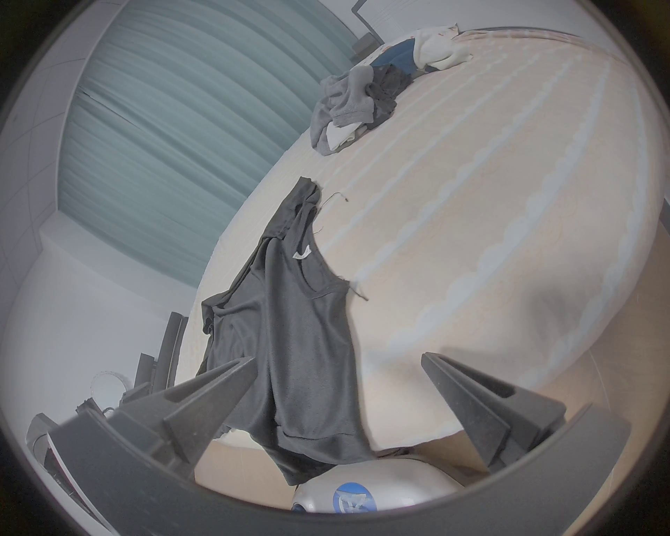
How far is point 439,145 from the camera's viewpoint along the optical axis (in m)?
0.176

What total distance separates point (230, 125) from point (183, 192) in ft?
2.624

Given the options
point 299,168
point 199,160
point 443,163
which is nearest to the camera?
point 443,163

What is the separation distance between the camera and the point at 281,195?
52.9 centimetres

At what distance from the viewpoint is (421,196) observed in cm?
16.5

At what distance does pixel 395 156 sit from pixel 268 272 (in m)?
0.255

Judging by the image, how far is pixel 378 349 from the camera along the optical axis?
5.17 inches

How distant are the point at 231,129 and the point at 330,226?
1625 millimetres

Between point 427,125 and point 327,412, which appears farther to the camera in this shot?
point 427,125

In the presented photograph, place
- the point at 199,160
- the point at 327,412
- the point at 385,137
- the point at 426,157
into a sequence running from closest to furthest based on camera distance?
the point at 327,412, the point at 426,157, the point at 385,137, the point at 199,160

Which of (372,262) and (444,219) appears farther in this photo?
(372,262)

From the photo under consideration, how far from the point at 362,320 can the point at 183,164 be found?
6.518 feet

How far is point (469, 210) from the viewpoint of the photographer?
0.124 metres

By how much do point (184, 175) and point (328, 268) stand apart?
6.340 ft

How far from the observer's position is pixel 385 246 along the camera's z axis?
17.2cm

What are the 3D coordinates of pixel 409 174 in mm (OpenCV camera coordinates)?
(90, -111, 190)

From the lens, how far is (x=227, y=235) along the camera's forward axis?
1079 mm

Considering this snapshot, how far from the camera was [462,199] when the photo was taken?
0.433ft

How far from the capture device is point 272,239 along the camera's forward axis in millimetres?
345

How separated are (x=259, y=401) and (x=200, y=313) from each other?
0.680 m

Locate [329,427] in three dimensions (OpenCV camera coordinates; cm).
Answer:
(-0.4, 12.7, 11.6)

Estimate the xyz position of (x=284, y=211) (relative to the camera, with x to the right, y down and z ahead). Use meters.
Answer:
(-0.101, -0.115, 0.357)
